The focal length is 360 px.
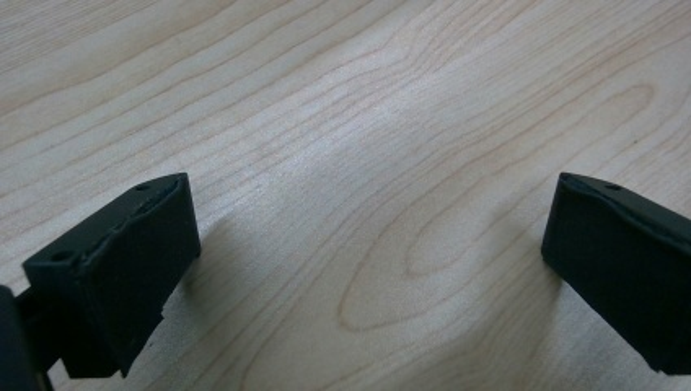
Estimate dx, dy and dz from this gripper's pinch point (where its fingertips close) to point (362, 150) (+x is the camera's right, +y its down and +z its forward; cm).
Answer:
(-0.4, -1.6, 0.3)

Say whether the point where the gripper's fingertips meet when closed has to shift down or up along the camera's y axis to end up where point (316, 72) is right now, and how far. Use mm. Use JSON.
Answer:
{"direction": "up", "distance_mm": 46}

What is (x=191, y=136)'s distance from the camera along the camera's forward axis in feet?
0.378

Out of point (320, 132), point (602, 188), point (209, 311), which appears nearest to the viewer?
point (602, 188)

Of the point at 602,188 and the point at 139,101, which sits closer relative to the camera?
the point at 602,188

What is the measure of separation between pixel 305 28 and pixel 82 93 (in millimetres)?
82

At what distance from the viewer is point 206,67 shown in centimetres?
12.6

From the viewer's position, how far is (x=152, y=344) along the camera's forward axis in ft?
0.301

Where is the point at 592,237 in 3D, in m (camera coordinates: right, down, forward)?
(0.052, 0.009, 0.074)

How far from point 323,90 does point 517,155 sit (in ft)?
0.224

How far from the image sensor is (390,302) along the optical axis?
0.097m

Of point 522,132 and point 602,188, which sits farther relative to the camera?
point 522,132

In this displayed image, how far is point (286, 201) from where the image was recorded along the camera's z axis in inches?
4.22

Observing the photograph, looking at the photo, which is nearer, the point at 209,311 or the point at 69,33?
the point at 209,311

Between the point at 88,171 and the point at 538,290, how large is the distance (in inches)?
5.48

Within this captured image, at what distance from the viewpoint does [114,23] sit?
0.133m

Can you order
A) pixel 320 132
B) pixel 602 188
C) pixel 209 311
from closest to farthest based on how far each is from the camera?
pixel 602 188 < pixel 209 311 < pixel 320 132

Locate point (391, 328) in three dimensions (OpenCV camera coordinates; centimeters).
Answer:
(1.2, 3.5, 9.4)

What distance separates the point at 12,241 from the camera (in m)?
0.102

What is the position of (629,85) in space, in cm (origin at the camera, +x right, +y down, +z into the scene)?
(10.2, -4.0, 12.6)

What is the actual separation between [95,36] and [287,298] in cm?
12.1

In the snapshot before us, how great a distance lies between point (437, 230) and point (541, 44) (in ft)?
0.283

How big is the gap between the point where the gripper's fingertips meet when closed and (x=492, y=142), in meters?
0.043

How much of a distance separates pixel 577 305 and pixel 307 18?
0.431 ft

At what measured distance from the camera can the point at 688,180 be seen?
0.368 ft

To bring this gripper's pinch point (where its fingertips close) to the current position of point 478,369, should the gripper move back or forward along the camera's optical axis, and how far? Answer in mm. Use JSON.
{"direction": "back", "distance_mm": 21}

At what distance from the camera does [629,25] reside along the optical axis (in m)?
0.137
